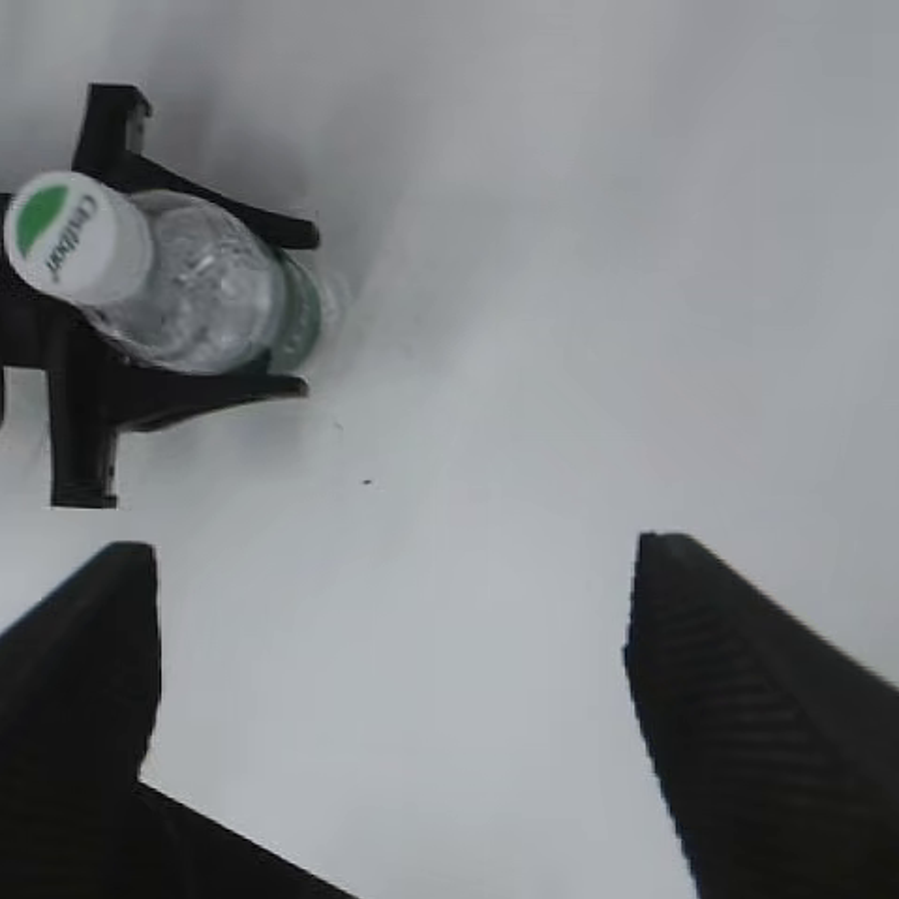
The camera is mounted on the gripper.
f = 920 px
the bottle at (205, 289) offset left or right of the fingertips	6 cm to the left
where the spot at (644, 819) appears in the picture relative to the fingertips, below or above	below
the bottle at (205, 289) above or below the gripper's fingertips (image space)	above
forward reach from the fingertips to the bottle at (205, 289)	19 cm
